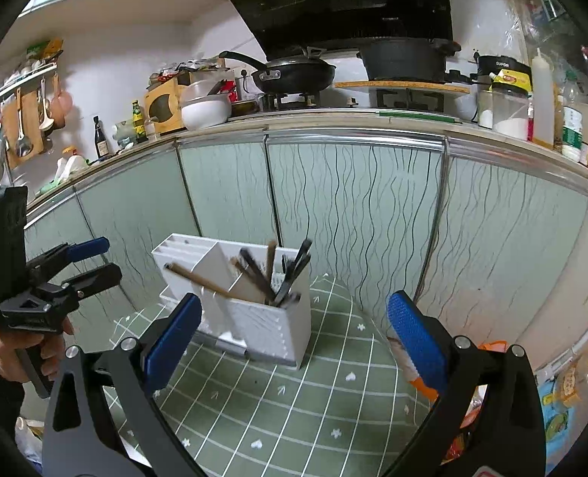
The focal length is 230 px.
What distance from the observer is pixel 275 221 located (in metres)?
0.723

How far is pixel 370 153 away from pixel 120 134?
1.278 metres

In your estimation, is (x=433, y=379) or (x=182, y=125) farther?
(x=182, y=125)

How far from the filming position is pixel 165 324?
0.082 meters

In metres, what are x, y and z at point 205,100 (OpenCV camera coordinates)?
(-0.295, -0.462, 0.639)

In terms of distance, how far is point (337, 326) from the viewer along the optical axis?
1.306 ft

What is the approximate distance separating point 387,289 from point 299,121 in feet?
1.682

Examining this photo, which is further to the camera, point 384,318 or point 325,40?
point 325,40

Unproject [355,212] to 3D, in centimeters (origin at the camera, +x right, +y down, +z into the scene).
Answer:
(15.4, -6.5, 56.2)

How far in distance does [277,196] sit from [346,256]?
26.0 centimetres

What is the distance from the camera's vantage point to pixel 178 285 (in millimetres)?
333

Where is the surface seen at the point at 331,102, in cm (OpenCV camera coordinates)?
(17.7, -64.2, 95.8)

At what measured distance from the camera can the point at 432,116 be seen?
0.407 m

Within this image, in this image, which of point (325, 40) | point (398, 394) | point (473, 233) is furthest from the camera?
point (325, 40)

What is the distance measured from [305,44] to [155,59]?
96.1cm

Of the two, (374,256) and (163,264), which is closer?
(163,264)

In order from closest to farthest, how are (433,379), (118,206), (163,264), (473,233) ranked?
(433,379), (163,264), (473,233), (118,206)

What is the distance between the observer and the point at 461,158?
1.146 ft

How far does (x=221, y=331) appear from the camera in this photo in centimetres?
33.9

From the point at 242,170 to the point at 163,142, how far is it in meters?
0.386

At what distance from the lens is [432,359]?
0.068 meters

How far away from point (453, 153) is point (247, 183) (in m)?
0.572

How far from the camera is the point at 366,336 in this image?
0.371 meters
